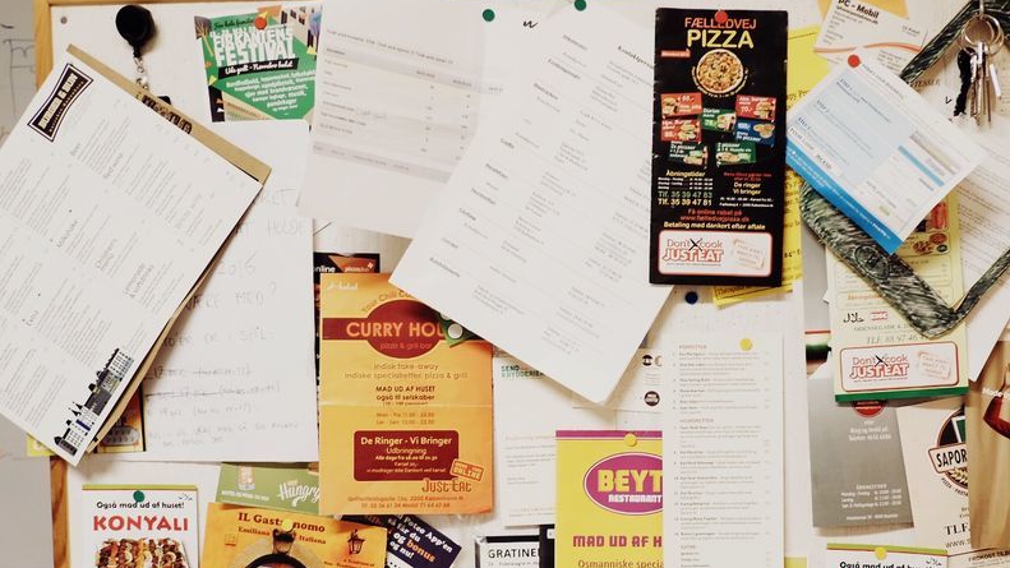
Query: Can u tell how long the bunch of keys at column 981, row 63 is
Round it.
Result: ~4 inches
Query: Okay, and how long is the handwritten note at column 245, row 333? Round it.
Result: ~12 inches
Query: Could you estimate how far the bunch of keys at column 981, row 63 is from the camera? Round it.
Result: ~40 inches
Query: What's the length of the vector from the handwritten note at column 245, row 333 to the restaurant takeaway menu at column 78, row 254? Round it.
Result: ~6 inches
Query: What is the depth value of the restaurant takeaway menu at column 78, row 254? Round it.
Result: ~40 inches
